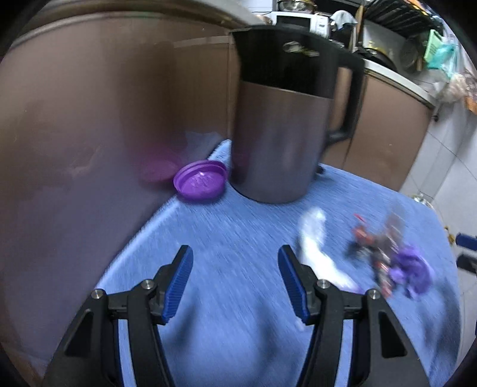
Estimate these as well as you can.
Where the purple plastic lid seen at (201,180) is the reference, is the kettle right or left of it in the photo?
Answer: right
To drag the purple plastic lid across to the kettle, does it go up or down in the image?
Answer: up
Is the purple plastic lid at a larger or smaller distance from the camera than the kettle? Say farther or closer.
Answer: farther
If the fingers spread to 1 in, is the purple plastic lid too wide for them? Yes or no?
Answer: yes
